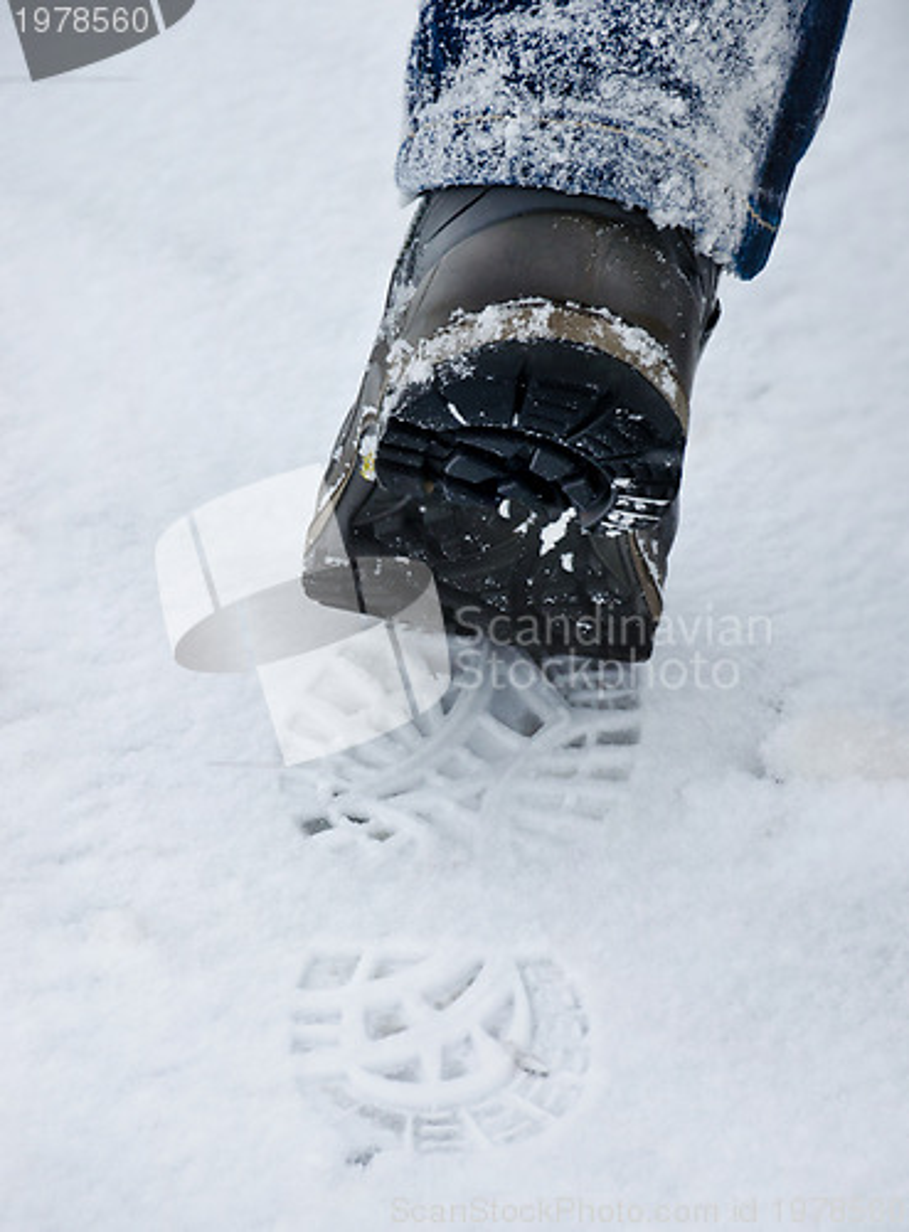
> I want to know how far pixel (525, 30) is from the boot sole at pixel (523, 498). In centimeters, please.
I get 14.0 cm.
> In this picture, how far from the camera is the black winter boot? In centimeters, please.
Looks like 57.7 cm.
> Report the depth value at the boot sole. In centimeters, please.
Looks like 60.2 cm.
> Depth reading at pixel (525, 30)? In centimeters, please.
Its depth is about 58.4 cm.
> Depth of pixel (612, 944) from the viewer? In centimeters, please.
Its depth is about 61.7 cm.
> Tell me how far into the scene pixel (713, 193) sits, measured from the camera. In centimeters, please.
It's about 59.3 cm away.
